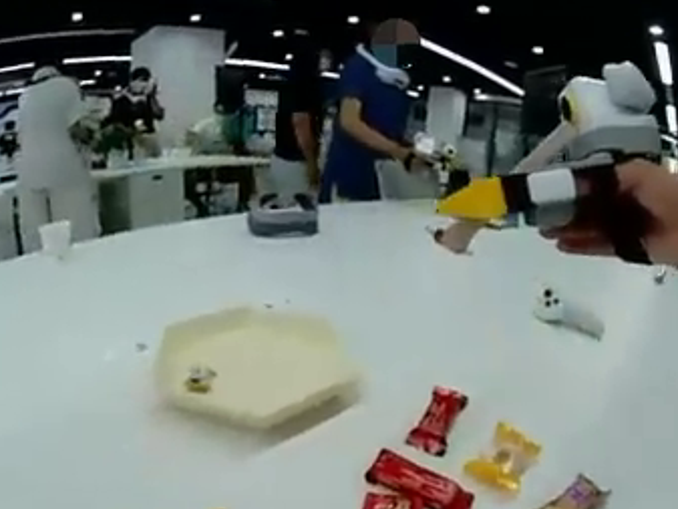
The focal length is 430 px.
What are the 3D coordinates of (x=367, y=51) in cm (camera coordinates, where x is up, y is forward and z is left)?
(85.4, 163.3, -12.1)

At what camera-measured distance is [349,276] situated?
0.75 meters

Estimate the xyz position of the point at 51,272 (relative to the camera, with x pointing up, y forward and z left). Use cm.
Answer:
(-0.6, 68.7, 54.8)

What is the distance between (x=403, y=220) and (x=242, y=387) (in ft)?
3.21

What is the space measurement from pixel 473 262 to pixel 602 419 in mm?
556

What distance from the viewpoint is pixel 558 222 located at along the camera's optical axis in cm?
27.4

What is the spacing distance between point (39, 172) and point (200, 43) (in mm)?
4482

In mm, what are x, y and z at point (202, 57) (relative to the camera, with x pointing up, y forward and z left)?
(2903, 5423, 1853)

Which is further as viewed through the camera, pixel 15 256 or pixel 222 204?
pixel 222 204

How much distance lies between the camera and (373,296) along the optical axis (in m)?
0.67

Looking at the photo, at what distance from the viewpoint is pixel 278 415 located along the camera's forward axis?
0.34 metres

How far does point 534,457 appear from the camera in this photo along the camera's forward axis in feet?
1.06

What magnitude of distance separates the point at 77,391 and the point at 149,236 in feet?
2.07

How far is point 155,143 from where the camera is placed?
3517 mm

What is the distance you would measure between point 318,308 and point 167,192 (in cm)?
245.3

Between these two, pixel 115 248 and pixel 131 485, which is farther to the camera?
pixel 115 248

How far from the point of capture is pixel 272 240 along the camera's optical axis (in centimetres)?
94.2

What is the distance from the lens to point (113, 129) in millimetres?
2754

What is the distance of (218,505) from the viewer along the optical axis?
0.832 feet

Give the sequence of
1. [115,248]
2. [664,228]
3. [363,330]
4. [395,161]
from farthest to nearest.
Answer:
[395,161]
[115,248]
[363,330]
[664,228]

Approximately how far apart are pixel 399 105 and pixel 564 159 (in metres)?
1.50

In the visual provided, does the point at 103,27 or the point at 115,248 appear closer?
the point at 115,248

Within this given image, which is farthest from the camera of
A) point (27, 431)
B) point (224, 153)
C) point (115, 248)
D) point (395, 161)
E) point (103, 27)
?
point (103, 27)
